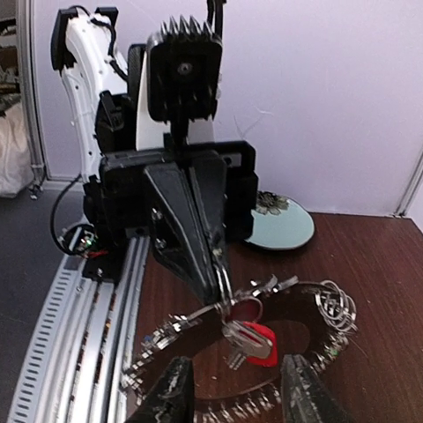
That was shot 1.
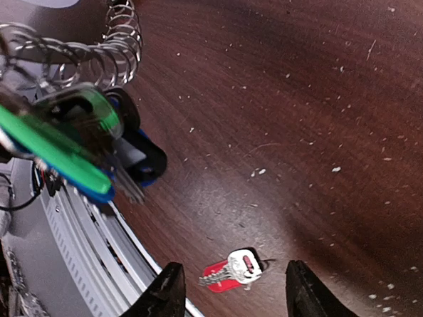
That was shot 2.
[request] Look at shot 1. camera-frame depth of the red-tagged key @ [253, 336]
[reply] Approx. 0.125 metres
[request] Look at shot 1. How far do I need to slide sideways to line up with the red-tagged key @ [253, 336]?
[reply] Right 0.007 metres
